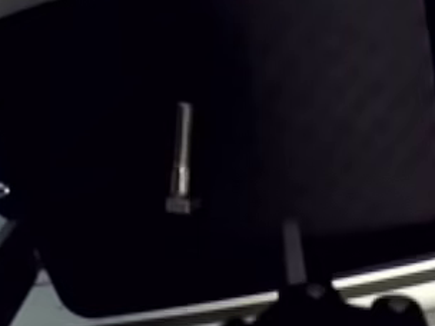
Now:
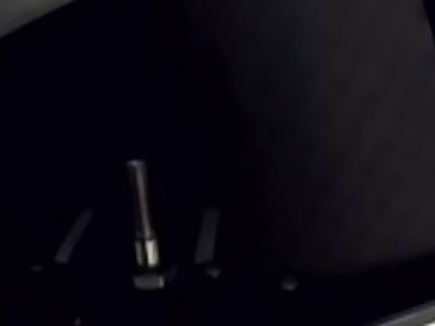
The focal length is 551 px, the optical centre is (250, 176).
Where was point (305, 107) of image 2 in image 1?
[324, 83]
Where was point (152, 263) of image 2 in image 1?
[182, 192]
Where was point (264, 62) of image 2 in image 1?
[298, 42]
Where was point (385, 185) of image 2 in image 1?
[377, 155]
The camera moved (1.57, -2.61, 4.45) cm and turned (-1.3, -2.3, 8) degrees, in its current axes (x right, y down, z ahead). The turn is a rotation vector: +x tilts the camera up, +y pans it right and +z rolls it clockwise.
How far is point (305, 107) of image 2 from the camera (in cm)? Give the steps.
In image 1: (324, 83)
Lens distortion: small
Without the rotation = (324, 83) rotated by (1.3, 2.3, -8) degrees = (332, 58)
Shift in y = 58 - 107 = -49 px
Pixels from centre = 58 - 176 = -118 px
Depth = (focal length × move down - pixels from centre × move ahead) / shift = (551 × (-2.61) - (-118) × 4.45) / (-49) = (-1438.11 - (-525.1)) / (-49) = -913.01 / (-49) = 18.6 cm
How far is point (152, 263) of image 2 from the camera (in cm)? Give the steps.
In image 1: (182, 192)
Lens distortion: small
Without the rotation = (182, 192) rotated by (1.3, 2.3, -8) degrees = (206, 187)
Shift in y = 187 - 263 = -76 px
Pixels from centre = 187 - 176 = 11 px
Depth = (focal length × move down - pixels from centre × move ahead) / shift = (551 × (-2.61) - 11 × 4.45) / (-76) = (-1438.11 - 48.95) / (-76) = -1487.06 / (-76) = 19.6 cm
